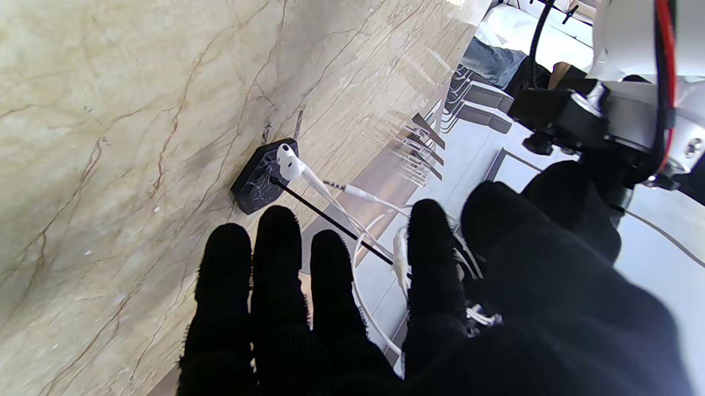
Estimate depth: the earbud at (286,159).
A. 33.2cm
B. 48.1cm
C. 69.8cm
A
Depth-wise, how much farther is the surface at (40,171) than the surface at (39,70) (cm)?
2.3cm
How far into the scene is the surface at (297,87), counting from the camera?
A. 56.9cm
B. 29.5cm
B
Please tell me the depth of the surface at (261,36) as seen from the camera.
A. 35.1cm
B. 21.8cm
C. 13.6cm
B
